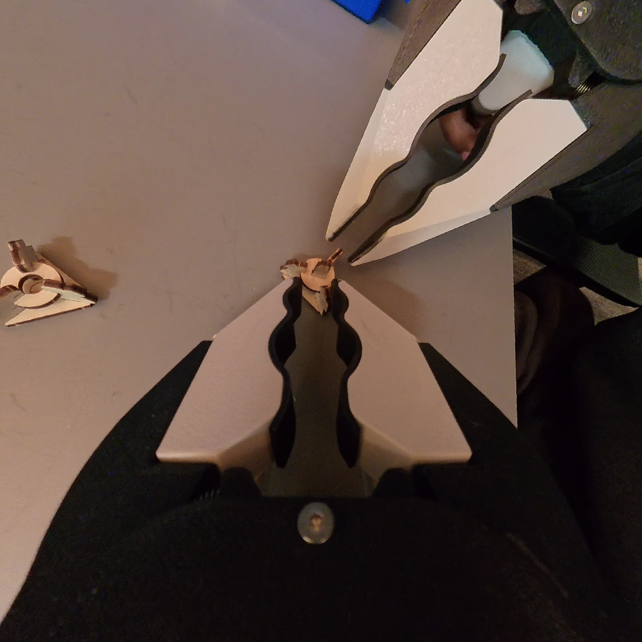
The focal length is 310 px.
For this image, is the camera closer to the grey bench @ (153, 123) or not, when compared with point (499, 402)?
Yes.

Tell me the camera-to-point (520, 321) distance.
12.8 in.

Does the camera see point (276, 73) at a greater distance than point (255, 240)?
Yes.

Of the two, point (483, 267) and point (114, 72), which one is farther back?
Point (483, 267).

